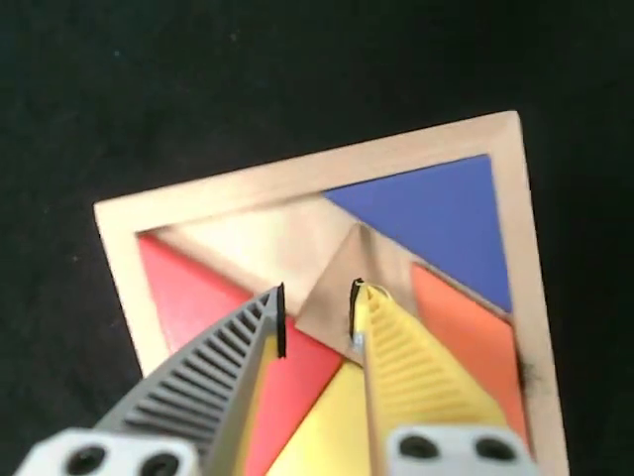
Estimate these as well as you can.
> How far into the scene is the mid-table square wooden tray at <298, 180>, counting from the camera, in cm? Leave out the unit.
13.5
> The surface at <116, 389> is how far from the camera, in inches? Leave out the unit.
5.7
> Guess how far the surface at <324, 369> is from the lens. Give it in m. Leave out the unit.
0.144
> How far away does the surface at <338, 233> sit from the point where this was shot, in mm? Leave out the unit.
140
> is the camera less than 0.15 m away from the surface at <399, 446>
yes
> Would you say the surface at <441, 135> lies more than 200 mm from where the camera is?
no
